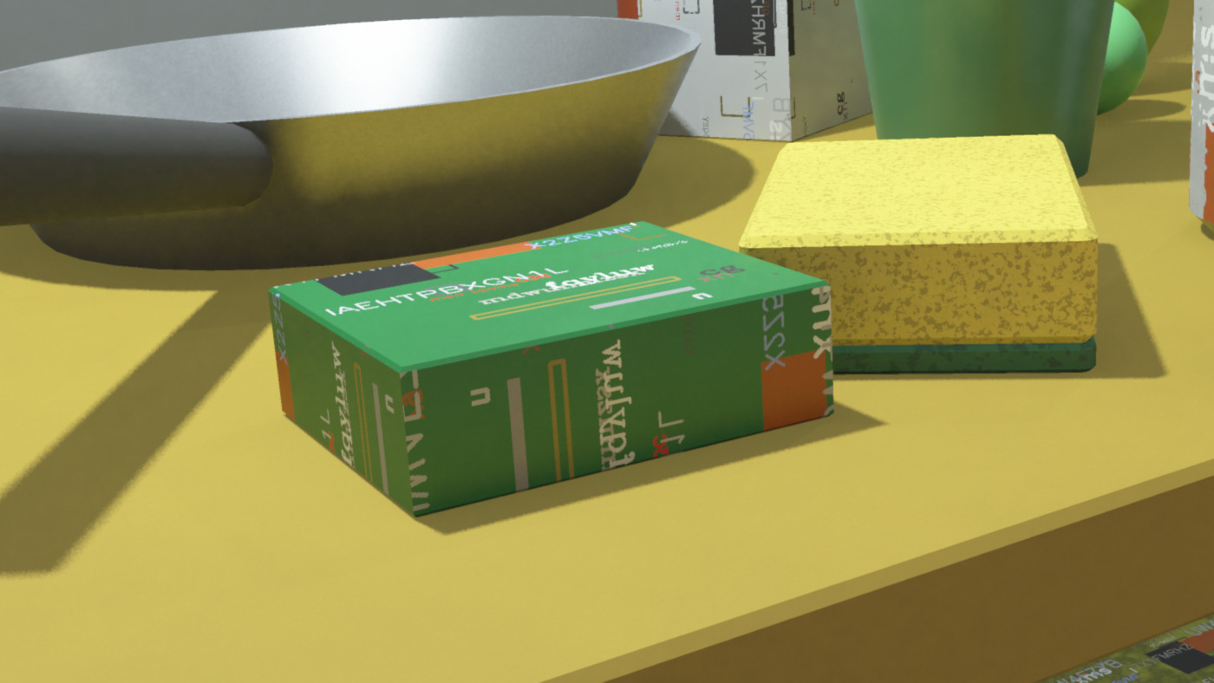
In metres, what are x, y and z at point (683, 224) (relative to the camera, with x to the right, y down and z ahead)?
(0.022, -0.034, 0.517)

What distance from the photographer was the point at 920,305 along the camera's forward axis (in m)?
0.363

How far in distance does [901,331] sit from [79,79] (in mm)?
375

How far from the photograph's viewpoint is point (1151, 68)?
747mm

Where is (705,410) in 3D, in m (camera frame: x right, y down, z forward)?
(0.018, 0.013, 0.331)

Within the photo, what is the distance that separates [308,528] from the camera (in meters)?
0.307

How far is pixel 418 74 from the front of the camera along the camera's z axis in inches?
26.79

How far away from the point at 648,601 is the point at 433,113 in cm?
22.9

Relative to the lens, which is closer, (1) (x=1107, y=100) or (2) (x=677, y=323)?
(2) (x=677, y=323)

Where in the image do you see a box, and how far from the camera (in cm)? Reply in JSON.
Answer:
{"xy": [549, 361], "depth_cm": 31.3}

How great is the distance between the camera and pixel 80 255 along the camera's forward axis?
0.521 metres

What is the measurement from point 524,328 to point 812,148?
16.0 cm

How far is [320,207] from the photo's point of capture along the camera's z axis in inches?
18.96

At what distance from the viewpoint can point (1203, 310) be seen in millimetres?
399

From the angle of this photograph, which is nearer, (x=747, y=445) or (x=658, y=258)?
(x=747, y=445)

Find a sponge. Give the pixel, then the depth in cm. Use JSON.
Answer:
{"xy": [938, 251], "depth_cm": 35.9}

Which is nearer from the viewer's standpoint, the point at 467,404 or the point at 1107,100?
the point at 467,404

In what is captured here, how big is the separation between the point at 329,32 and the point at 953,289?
38.5 centimetres

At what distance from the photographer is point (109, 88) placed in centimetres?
64.1
